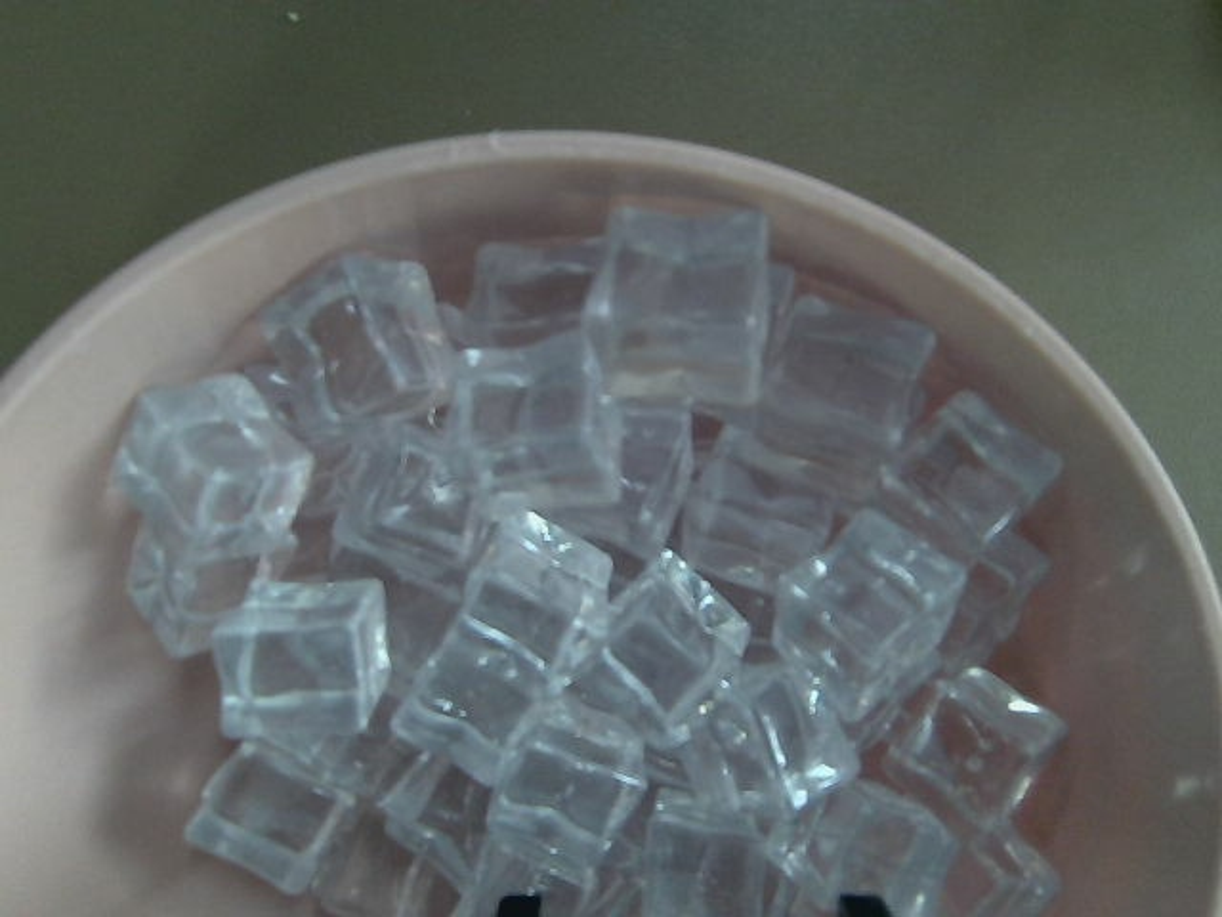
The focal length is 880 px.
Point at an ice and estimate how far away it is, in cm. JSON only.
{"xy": [676, 306], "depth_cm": 12.9}
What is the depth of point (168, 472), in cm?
14.2
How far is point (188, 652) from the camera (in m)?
0.16
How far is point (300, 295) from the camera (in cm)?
14.2
